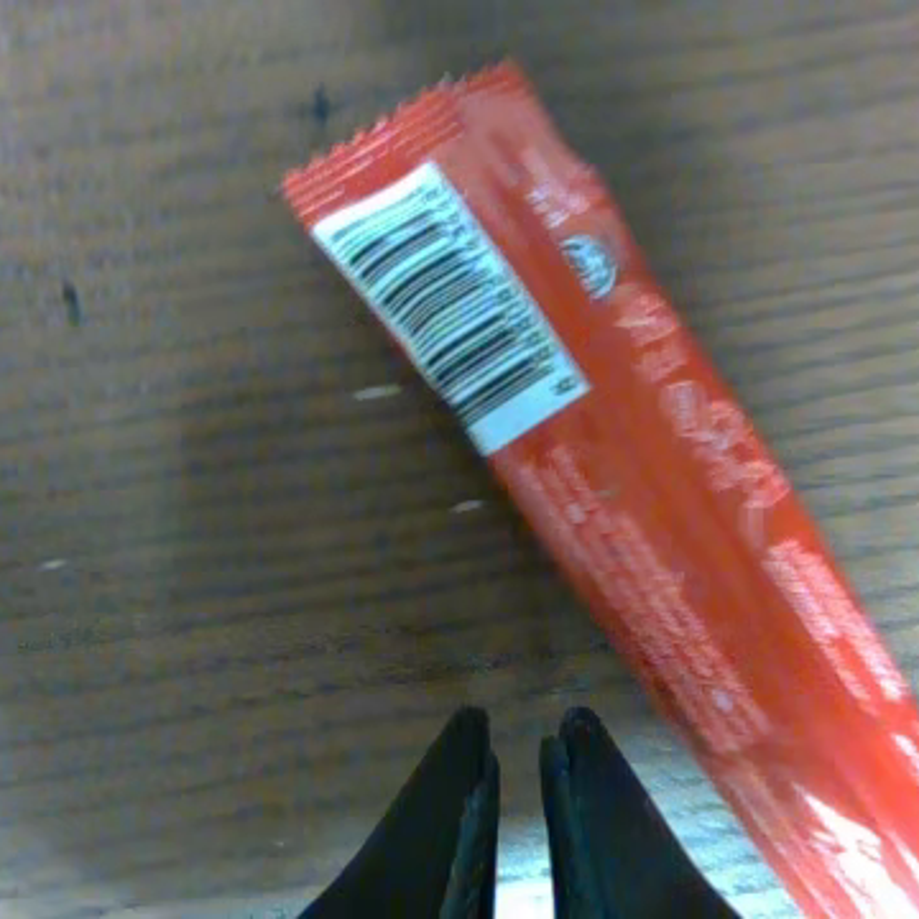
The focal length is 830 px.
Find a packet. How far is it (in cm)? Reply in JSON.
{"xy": [460, 215], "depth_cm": 8.9}
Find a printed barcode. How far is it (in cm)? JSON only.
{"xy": [414, 254], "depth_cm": 9.0}
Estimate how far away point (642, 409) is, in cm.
9.1
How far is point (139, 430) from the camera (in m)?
0.10
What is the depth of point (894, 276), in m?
0.11
